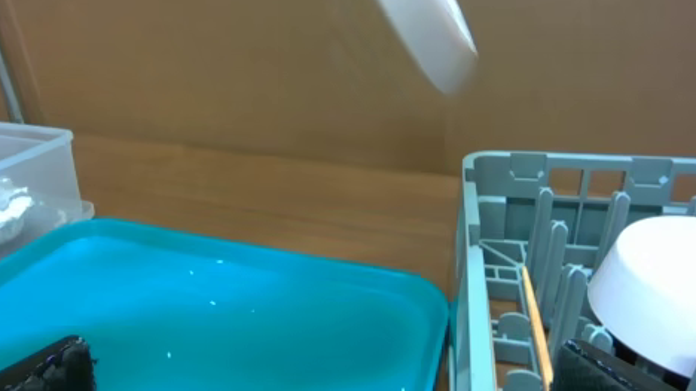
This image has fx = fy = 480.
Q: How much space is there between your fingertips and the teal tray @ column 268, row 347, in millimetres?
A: 280 mm
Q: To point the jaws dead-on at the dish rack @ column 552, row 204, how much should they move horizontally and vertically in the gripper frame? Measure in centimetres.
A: right by 19.9 cm and down by 11.6 cm
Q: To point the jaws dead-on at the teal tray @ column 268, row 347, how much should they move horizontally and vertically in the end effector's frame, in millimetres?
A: left by 41 mm and down by 186 mm
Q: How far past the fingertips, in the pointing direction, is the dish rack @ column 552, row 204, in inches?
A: 12.0 in
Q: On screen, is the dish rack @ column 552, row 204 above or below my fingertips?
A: above
